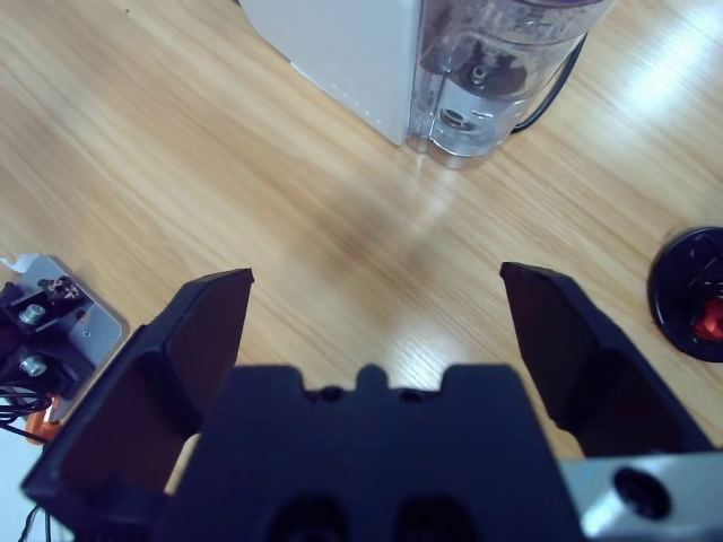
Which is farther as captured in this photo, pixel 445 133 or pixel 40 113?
pixel 40 113

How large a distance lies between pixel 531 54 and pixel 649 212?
212 mm

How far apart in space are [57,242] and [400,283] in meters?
0.32

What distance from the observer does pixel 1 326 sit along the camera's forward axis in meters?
0.24

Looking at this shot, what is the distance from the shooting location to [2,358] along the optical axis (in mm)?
240

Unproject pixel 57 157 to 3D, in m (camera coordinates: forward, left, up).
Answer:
(0.306, 0.294, 0.122)

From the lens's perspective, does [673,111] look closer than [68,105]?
Yes

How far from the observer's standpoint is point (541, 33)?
0.14 meters

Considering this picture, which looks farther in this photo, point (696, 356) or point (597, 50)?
point (597, 50)

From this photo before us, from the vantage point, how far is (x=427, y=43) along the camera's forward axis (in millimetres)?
173

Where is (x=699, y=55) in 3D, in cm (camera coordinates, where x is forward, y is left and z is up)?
(28.4, -29.7, 20.9)

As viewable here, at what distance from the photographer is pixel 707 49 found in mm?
284

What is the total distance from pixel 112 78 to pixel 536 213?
1.333 feet

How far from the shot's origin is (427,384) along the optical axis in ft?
0.93

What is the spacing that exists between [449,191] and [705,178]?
0.725 feet

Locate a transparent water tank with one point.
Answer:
[496, 69]

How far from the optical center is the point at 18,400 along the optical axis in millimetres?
255

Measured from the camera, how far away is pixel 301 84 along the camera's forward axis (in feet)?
0.98
